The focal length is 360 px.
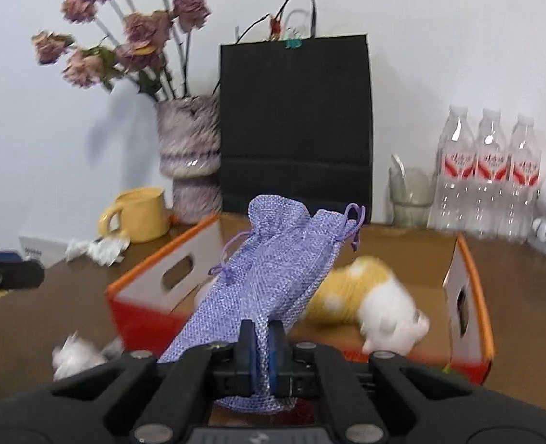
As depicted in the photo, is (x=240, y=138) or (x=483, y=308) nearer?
(x=483, y=308)

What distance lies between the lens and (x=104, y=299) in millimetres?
429

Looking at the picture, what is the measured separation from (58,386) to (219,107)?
2.044 feet

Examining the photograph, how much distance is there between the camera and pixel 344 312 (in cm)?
34.3

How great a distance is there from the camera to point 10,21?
2.706 ft

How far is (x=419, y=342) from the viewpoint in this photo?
32.5 cm

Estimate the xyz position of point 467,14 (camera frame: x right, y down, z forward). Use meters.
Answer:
(0.339, -0.366, 0.479)

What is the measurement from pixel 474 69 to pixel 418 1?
5.99 inches

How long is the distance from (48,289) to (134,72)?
1.356 feet

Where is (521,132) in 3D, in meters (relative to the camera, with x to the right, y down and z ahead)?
(0.421, -0.158, 0.489)

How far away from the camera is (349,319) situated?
34.9 centimetres

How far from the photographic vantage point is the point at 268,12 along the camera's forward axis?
600mm

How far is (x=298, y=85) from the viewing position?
20.87 inches

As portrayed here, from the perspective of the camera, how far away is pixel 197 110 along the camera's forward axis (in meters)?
0.60

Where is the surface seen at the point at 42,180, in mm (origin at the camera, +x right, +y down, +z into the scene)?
(-739, -146, 979)

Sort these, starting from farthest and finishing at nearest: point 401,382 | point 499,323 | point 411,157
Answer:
1. point 411,157
2. point 499,323
3. point 401,382

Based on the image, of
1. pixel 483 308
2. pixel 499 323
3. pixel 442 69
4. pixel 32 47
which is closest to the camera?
pixel 483 308

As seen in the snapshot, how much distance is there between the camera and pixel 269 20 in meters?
0.55

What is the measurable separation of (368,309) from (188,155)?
0.44m

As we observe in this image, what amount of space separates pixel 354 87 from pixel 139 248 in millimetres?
435

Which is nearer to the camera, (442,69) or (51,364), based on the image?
(51,364)

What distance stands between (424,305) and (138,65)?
54.4cm

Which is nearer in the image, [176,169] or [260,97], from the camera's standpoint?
[260,97]
